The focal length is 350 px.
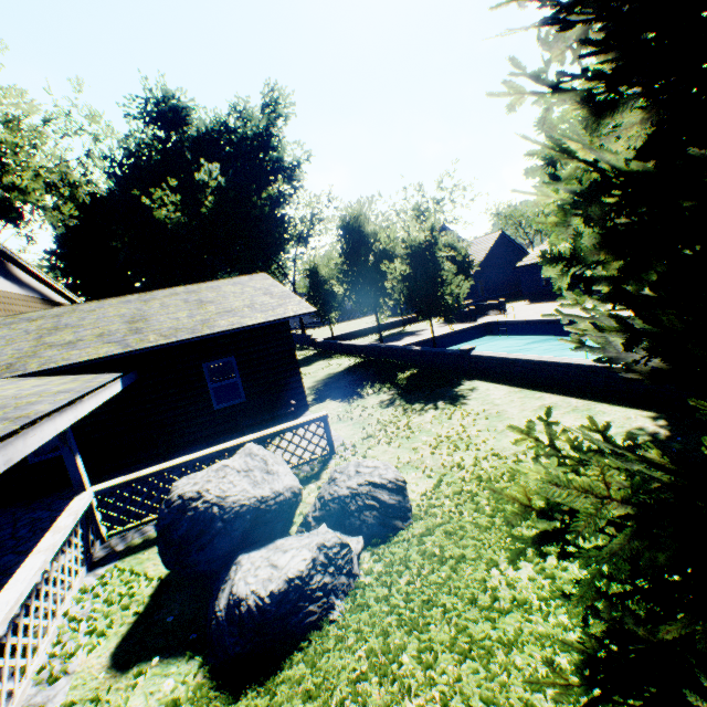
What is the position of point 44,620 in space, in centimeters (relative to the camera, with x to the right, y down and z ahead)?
(-410, 354, 470)

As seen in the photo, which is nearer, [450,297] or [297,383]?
[297,383]

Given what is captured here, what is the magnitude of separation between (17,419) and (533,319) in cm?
2371

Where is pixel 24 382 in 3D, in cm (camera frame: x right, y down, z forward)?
(-706, 63, 759)

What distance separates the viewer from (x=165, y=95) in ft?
161

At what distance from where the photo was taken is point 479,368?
12648mm

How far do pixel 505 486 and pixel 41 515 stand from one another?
1080 cm

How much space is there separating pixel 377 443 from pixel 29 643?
6.47 meters

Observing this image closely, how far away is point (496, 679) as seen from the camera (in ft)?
10.3

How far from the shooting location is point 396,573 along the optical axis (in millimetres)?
4527

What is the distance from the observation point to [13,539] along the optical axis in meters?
7.79

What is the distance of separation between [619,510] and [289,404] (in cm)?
1171

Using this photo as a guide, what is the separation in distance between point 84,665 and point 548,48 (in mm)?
8445

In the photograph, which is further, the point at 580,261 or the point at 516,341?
the point at 516,341

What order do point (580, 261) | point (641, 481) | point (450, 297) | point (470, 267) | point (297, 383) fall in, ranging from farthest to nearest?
point (470, 267) → point (450, 297) → point (297, 383) → point (580, 261) → point (641, 481)

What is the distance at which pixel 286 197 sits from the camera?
54.2 meters

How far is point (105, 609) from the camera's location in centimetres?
509

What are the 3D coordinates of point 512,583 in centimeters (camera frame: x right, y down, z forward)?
(180, 262, 402)

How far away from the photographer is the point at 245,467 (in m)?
5.75

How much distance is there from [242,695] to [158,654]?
144 cm

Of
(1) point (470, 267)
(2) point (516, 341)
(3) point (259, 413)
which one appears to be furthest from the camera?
(1) point (470, 267)

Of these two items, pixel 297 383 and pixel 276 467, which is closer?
pixel 276 467

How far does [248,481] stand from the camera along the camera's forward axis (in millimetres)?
5539
